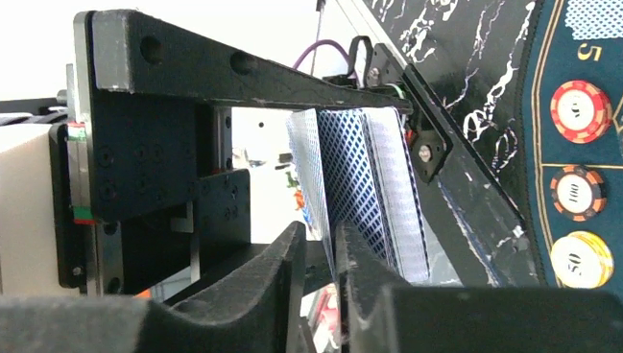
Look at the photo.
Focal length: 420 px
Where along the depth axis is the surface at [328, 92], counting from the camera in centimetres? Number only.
16.1
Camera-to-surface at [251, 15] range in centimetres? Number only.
70.9
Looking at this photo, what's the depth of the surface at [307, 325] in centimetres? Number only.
105.3
